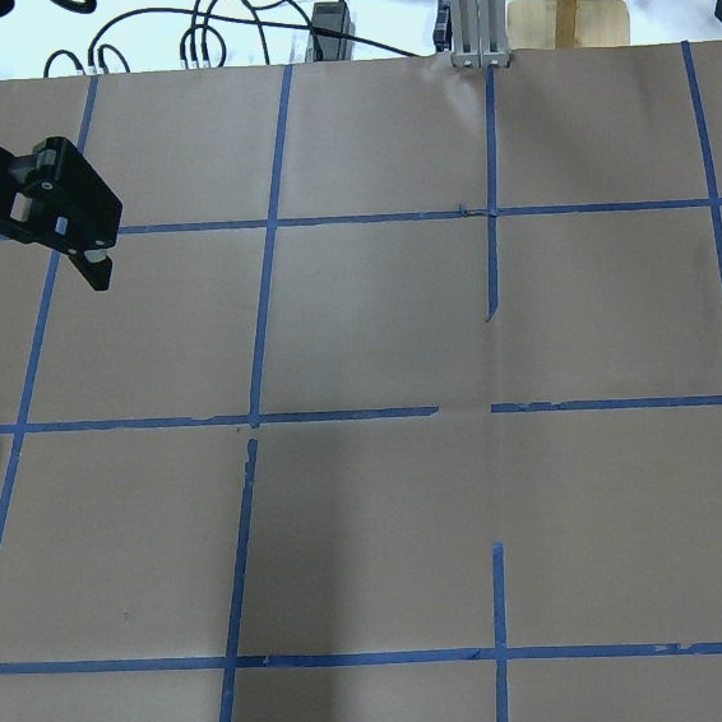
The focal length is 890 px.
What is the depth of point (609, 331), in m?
0.91
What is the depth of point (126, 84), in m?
1.09
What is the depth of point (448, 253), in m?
0.96
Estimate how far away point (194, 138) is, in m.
1.05
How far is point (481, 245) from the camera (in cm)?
96.5
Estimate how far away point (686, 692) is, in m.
0.77
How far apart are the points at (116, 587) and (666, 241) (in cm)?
65.1
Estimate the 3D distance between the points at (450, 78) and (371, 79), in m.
0.10
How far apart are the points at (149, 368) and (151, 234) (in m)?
0.17
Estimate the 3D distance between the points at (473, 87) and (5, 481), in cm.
66.9
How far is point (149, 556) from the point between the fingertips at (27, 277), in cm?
37.2
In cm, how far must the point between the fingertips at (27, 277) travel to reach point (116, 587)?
38.7
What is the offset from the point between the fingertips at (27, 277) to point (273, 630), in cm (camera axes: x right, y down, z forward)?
8.5, 27.4, 27.3
